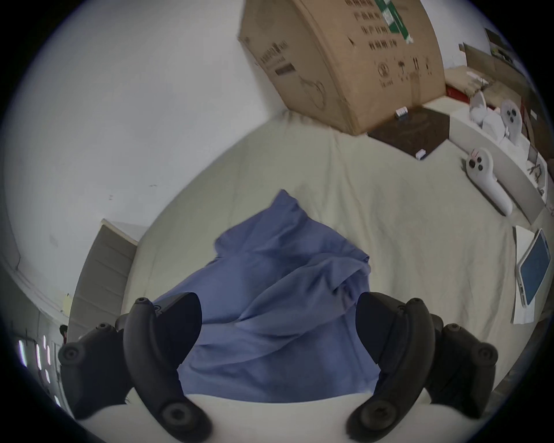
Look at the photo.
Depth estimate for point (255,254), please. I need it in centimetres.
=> about 30.4 centimetres
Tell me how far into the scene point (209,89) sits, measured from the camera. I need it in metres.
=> about 0.598 metres
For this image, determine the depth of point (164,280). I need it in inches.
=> about 18.0 inches
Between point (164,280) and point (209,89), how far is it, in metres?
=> about 0.882 metres
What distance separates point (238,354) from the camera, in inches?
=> about 8.0 inches
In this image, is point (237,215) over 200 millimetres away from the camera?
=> yep
